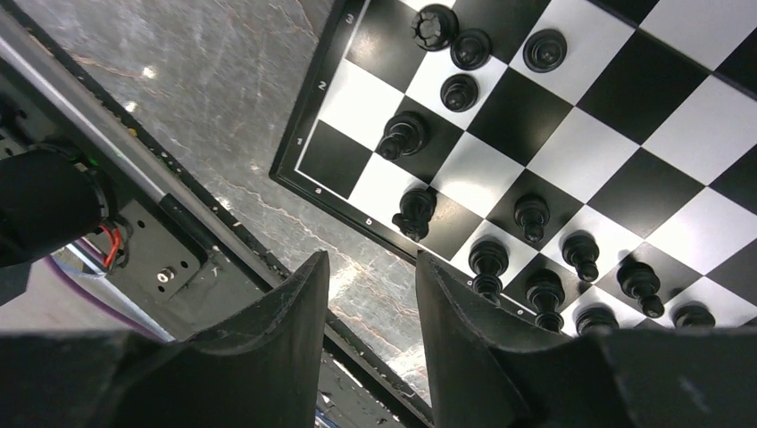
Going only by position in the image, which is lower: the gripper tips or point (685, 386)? Point (685, 386) is lower in the image.
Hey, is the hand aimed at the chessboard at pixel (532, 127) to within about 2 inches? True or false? False.
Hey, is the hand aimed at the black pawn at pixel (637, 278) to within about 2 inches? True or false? False.
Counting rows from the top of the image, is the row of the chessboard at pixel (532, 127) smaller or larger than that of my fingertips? The row number is smaller for the chessboard at pixel (532, 127).
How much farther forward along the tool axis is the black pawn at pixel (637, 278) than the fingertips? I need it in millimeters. 6 millimeters or so.
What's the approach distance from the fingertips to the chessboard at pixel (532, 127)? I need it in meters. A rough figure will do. 0.05 meters forward.
